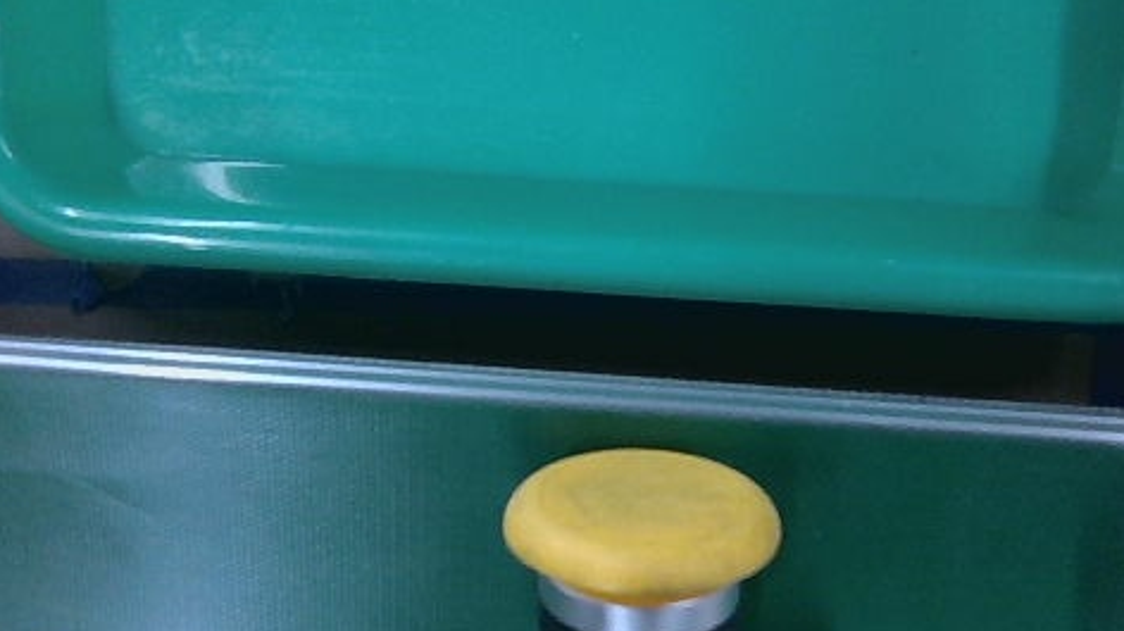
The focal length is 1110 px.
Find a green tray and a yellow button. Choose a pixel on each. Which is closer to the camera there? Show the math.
Green tray: at (858, 84), depth ≈ 22.8 cm
Yellow button: at (632, 525), depth ≈ 15.5 cm
Compare the depths: 15.5 < 22.8
Answer: yellow button
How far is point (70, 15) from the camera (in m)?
0.219
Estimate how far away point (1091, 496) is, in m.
0.174
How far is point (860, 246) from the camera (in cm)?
21.5
